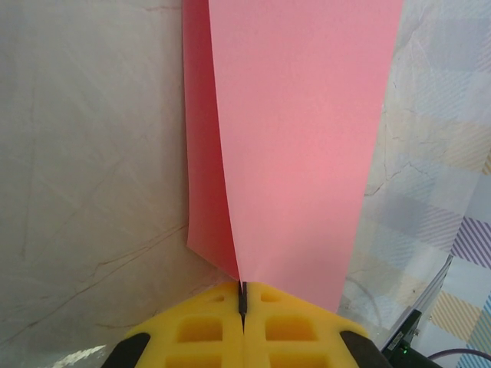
Input: What lateral correction lines the TCP up with the thin salmon-pink paper sheet seen at (299, 74)? Roughly is fine.
Output: 2 cm right.
Input: Give the along-axis distance from the fingertip plane to the thin salmon-pink paper sheet seen at (299, 74).
(A) 3 cm (B) 2 cm
Output: A
Input: wrist view, how much up or down to line the jaws with the thin salmon-pink paper sheet seen at (299, 74)?
(A) 6 cm up (B) 6 cm down
Output: A
